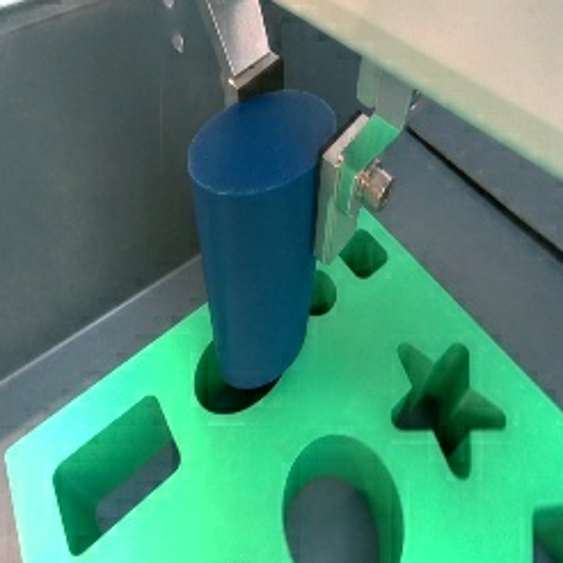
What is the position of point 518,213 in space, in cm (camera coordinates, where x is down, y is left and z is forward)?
(-4.4, -20.5, 31.0)

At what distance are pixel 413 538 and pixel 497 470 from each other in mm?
49

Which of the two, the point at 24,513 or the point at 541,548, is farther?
the point at 541,548

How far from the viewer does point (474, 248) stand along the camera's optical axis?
0.299 m

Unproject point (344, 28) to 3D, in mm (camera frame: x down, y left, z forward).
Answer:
(-45, -15, 85)

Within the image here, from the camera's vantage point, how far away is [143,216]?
0.254 meters

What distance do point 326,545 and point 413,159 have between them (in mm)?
278

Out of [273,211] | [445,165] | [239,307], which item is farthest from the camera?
[445,165]

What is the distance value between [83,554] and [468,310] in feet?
0.868

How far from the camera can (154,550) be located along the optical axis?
5.89 inches

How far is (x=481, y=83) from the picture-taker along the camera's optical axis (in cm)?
6.8

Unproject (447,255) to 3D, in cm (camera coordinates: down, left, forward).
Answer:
(-1.6, -13.7, 29.6)

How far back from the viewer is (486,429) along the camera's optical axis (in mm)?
190

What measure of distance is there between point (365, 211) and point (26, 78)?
0.680ft

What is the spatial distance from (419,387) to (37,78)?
24.9 centimetres

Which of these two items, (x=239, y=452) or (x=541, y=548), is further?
(x=541, y=548)

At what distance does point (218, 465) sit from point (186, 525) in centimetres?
2.3

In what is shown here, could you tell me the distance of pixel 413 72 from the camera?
0.076 metres

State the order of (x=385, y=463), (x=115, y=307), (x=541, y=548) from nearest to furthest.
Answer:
1. (x=385, y=463)
2. (x=541, y=548)
3. (x=115, y=307)

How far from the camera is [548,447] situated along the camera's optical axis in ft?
0.563

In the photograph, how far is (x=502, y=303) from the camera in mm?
273

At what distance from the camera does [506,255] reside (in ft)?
0.971

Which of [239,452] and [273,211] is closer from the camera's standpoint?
[273,211]
